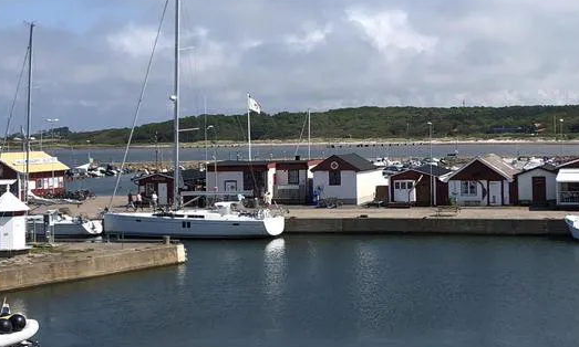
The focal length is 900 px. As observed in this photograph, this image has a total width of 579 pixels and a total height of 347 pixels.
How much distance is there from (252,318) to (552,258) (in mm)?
17652

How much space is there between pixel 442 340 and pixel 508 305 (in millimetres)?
5763

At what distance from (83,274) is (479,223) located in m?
21.7

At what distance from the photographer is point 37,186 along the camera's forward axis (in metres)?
77.5

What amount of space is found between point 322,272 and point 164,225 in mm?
15121

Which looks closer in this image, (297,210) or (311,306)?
(311,306)

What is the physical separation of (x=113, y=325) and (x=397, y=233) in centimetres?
2424

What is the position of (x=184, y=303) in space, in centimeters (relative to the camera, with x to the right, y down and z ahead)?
(-380, 474, 3323)

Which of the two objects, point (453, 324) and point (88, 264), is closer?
point (453, 324)

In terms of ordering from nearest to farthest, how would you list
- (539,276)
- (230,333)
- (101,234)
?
(230,333), (539,276), (101,234)

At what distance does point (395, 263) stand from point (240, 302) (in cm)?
1065

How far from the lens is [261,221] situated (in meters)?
50.2

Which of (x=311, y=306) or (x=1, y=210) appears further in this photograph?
(x=1, y=210)

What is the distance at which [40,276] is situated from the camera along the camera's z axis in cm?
3685

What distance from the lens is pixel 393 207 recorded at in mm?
58367

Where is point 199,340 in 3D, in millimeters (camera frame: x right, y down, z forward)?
(-2631, 4961, 26998)

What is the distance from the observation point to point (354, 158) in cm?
6262

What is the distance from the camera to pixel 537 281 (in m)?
35.6

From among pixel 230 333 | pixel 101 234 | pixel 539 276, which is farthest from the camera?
pixel 101 234

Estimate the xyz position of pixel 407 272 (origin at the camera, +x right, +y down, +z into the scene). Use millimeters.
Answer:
(5130, 4279, 38845)

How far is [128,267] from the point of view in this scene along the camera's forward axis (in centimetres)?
4046

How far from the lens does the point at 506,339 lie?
25.9m

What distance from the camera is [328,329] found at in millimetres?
28101
